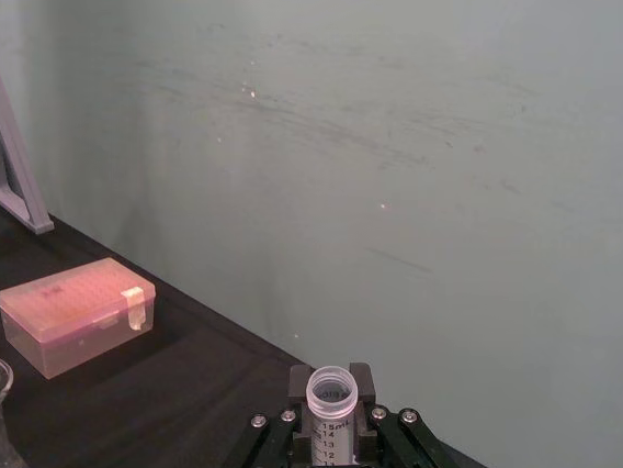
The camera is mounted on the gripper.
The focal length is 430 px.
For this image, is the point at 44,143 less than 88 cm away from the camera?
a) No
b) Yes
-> a
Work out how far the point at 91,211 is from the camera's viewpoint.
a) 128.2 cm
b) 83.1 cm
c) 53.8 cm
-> a
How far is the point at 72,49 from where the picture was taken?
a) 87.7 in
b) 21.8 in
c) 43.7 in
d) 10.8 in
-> c
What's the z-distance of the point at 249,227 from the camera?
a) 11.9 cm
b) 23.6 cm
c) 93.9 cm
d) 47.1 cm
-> c
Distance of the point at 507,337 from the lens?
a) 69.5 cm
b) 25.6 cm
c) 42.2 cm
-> a
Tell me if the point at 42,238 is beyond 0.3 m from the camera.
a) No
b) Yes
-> b
